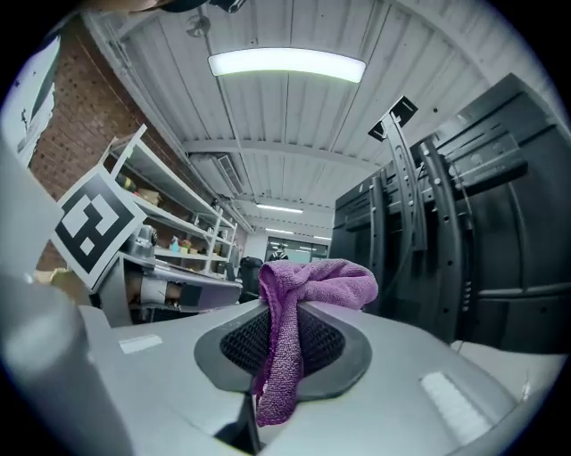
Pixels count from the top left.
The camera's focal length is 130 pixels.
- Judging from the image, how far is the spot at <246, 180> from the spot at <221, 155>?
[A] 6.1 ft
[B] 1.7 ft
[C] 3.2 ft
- C
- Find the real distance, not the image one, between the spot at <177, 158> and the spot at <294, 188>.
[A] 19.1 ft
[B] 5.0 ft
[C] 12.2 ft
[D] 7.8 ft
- D
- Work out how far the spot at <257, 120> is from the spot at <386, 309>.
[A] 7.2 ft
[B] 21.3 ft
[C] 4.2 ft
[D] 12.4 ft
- A
